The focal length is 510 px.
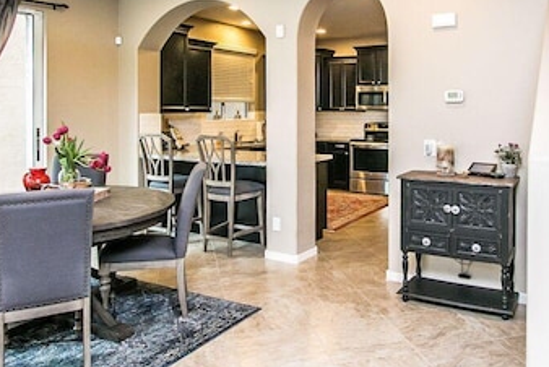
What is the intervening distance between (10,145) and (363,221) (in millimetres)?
3820

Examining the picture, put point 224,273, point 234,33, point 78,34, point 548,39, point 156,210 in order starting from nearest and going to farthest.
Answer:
point 548,39 < point 156,210 < point 224,273 < point 78,34 < point 234,33

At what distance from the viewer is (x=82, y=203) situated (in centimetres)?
261

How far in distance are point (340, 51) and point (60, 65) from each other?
16.3ft

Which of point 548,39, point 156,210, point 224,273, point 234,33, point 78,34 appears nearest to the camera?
point 548,39

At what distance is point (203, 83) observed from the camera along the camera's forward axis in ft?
22.3

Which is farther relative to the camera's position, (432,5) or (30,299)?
(432,5)

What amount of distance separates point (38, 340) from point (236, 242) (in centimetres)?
242

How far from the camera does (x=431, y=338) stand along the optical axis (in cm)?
305

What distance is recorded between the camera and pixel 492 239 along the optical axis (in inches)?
124

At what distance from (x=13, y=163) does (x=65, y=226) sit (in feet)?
9.54

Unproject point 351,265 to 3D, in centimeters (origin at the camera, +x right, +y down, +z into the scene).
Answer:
(69, 70, 451)

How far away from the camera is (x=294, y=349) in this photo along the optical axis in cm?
302

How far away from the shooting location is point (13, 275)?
259 cm

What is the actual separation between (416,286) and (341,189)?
4.95 metres

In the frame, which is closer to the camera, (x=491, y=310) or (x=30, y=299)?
(x=30, y=299)

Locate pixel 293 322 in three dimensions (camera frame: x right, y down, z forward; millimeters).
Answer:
(138, 873, 3390)

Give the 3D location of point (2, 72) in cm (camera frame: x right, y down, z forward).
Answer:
(-246, -104, 489)

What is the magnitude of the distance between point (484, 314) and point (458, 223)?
25.2 inches

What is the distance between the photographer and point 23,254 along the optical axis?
8.45ft

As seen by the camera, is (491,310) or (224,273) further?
(224,273)

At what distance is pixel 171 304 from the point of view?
3715mm

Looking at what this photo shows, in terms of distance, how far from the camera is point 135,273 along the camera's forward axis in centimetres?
451
